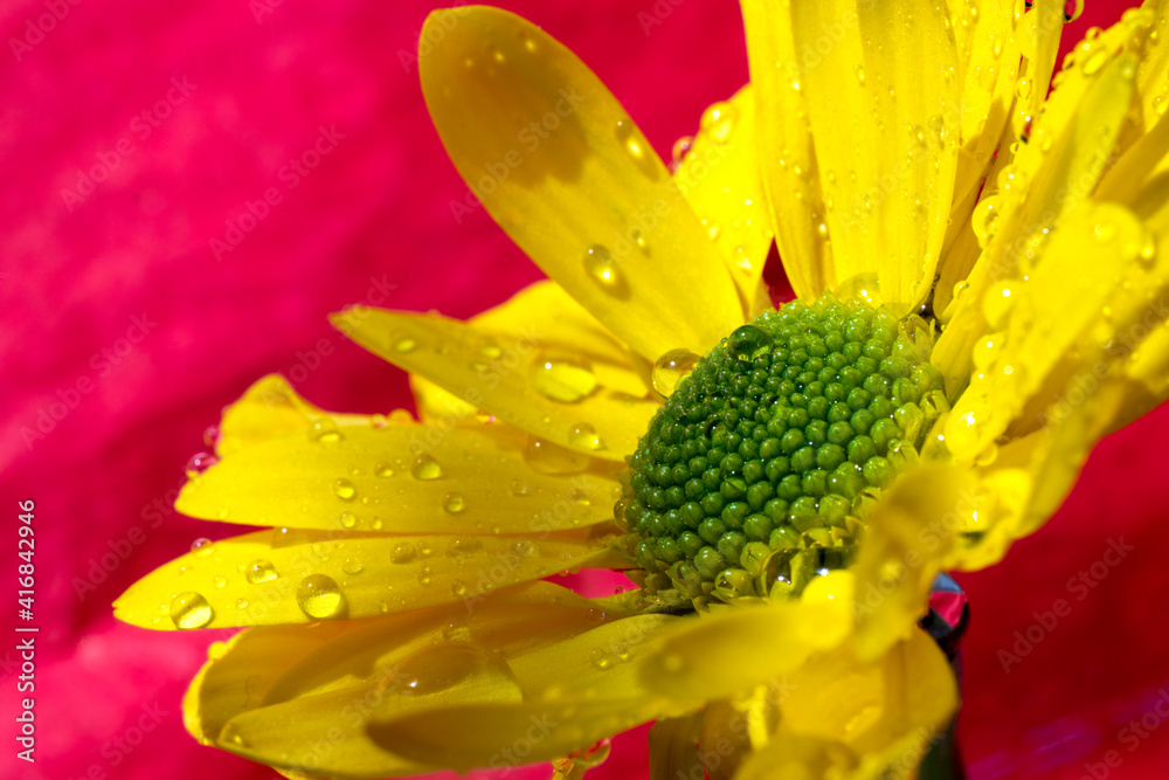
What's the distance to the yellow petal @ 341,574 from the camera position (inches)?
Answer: ~2.1 inches
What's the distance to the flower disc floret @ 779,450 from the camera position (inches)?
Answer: ~2.2 inches
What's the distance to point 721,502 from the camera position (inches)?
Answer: ~2.2 inches
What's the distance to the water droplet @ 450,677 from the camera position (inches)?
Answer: ~2.0 inches
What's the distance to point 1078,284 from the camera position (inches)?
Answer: ~1.7 inches
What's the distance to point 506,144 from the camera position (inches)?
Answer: ~2.3 inches
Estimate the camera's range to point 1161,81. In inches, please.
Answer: ~1.9 inches
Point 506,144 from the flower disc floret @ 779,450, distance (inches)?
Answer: ~0.6 inches
